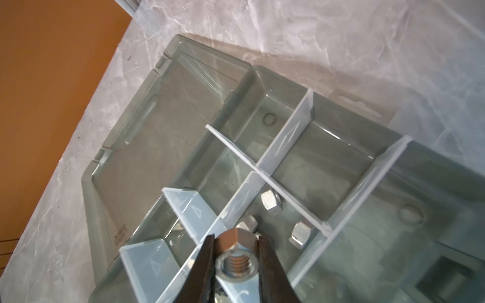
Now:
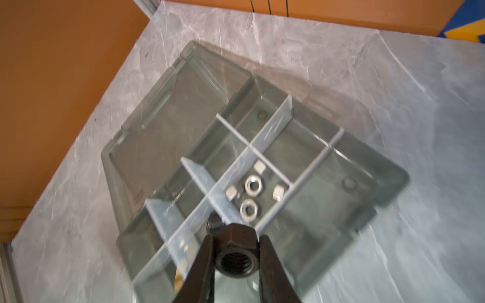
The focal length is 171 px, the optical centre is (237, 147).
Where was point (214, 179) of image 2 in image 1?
[213, 211]
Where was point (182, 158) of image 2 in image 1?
[163, 189]
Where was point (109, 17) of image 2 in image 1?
[85, 19]
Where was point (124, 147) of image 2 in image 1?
[107, 168]
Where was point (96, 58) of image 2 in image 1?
[74, 68]
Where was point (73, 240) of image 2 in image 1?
[55, 282]
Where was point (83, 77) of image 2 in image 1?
[61, 91]
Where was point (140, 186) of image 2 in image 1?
[125, 217]
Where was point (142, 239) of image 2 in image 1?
[126, 289]
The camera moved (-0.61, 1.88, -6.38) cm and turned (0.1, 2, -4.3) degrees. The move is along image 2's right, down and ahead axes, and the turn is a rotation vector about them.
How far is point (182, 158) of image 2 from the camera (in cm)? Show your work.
Match in image 1: (163, 189)
Lens distortion: small
Without the rotation = (163, 189) rotated by (-0.1, -2, 4.3) degrees = (153, 184)
Shift in x = 153 - 182 = -29 px
Pixels from centre = 153 - 237 = -84 px
Depth = (focal length · move right - pixels from centre · move ahead) / shift = (171 · (-0.61) - (-84) · (-6.38)) / (-29) = (-104.31 - 535.92) / (-29) = -640.23 / (-29) = 22.1 cm
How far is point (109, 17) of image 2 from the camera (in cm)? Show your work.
Match in image 1: (85, 19)
Lens distortion: small, but non-square pixels can throw off triangulation
Depth by eye ≈ 42.8 cm
